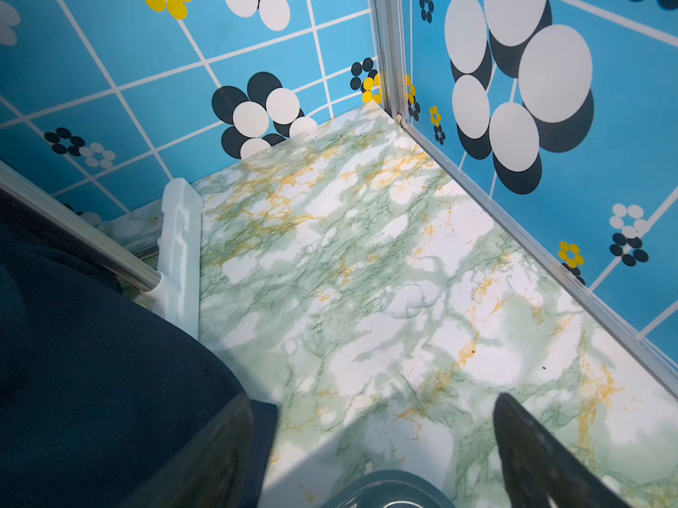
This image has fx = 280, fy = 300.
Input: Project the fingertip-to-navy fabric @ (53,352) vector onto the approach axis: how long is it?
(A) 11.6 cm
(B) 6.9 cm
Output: B
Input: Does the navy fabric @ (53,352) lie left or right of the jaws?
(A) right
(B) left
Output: B
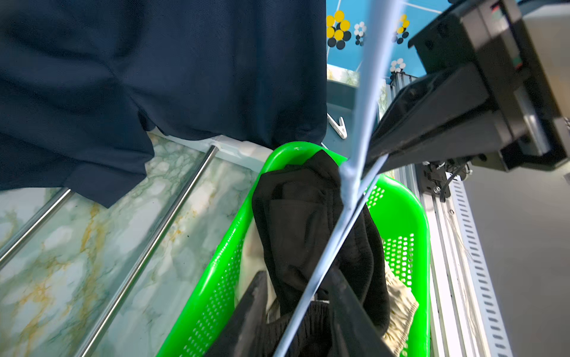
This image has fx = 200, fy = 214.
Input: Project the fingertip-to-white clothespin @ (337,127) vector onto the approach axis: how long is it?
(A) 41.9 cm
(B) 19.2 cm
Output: A
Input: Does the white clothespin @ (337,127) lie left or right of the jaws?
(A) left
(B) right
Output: B
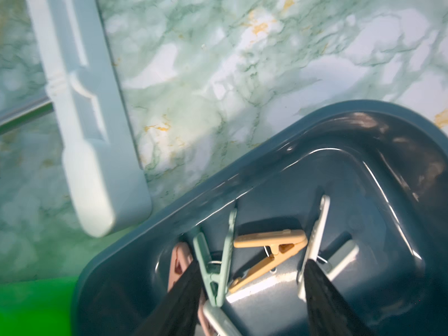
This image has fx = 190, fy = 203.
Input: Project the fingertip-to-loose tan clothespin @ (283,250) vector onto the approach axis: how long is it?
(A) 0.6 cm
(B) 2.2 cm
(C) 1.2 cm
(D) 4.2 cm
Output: D
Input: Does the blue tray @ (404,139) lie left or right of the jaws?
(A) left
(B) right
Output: B
